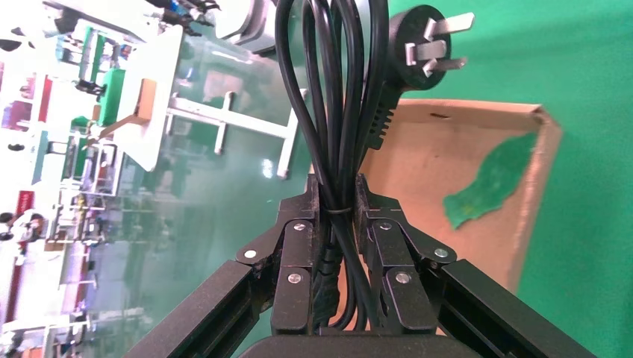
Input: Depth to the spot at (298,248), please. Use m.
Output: 0.108 m
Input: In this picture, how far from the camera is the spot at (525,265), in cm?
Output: 25.0 cm
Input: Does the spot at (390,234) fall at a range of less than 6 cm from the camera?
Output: No
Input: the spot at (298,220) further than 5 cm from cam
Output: Yes
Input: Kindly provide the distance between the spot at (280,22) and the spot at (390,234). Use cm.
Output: 10.0 cm
